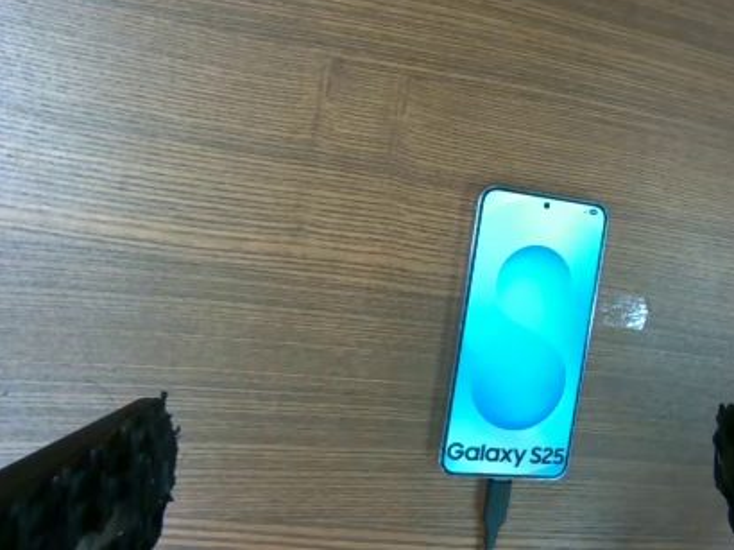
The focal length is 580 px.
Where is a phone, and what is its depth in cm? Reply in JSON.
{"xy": [539, 230], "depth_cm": 29.4}
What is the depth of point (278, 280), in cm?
27.0
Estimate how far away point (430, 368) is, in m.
0.291
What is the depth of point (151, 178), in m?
0.254
